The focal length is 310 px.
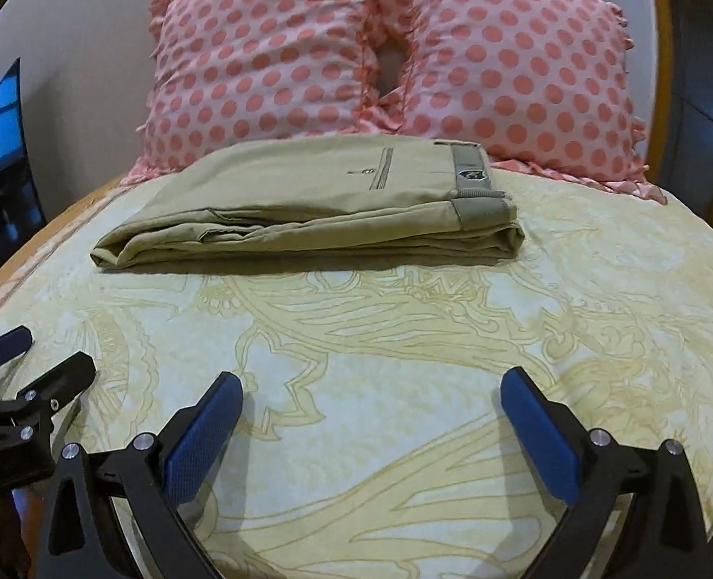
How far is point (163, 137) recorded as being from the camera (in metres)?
0.418

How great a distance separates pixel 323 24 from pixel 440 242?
16.30 inches

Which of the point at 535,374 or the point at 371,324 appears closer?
the point at 535,374

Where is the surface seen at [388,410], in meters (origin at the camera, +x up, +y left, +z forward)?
(-0.044, -0.011, 0.108)

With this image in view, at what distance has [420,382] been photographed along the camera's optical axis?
0.117 m

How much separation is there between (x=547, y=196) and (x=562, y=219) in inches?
2.48

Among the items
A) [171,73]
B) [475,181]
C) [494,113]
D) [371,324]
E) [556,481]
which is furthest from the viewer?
[171,73]

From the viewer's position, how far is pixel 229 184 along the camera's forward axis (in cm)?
26.7

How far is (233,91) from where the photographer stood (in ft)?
1.246

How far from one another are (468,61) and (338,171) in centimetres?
25.8

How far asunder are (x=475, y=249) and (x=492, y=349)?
3.13 inches

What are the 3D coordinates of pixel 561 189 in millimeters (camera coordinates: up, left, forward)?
(118, -239, 293)

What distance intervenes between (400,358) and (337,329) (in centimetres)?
3.3

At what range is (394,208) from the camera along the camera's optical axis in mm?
175

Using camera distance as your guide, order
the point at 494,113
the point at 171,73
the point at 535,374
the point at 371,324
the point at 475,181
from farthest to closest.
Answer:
the point at 171,73
the point at 494,113
the point at 475,181
the point at 371,324
the point at 535,374

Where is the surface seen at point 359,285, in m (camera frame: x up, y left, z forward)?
(0.002, -0.001, 0.168)

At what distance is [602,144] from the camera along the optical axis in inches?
11.97

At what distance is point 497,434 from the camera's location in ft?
0.310

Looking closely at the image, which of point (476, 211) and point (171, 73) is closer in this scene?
point (476, 211)

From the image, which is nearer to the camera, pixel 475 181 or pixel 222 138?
pixel 475 181

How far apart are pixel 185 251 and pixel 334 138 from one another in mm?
231

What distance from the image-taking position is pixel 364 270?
0.179 meters

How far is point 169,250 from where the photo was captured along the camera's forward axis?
0.630ft
